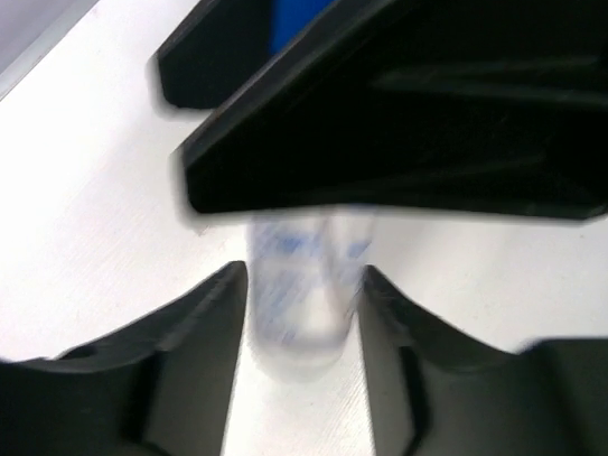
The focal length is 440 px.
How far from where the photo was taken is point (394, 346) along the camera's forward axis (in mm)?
96

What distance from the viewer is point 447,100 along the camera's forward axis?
6.8 cm

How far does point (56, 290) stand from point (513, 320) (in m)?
0.477

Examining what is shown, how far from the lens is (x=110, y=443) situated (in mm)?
64

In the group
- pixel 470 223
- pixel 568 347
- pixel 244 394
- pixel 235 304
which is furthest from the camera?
pixel 470 223

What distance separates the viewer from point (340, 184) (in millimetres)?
76

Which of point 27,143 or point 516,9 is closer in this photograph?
point 516,9

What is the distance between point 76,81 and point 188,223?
20.2 centimetres

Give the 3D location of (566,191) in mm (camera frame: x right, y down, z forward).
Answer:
(50, -7, 81)

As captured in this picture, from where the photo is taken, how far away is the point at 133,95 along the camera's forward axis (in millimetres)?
482

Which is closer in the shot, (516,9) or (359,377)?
(516,9)

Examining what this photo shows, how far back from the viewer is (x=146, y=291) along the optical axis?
1.472ft

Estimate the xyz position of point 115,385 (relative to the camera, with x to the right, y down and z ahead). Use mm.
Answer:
(-27, 22, 63)

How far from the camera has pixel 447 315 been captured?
1.520 ft

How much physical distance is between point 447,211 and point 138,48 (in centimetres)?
50.4

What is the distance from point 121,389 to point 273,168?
4.0 cm

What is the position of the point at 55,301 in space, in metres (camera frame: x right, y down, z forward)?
(-0.247, 0.074, 0.441)

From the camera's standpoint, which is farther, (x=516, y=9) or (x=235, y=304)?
(x=235, y=304)

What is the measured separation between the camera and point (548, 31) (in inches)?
2.58

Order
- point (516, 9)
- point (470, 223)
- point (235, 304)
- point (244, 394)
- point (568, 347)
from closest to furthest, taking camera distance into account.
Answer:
point (568, 347) → point (516, 9) → point (235, 304) → point (244, 394) → point (470, 223)

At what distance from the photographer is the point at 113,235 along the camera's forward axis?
1.495 ft

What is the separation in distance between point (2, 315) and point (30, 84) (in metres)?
0.244

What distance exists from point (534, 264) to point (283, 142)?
0.490 meters
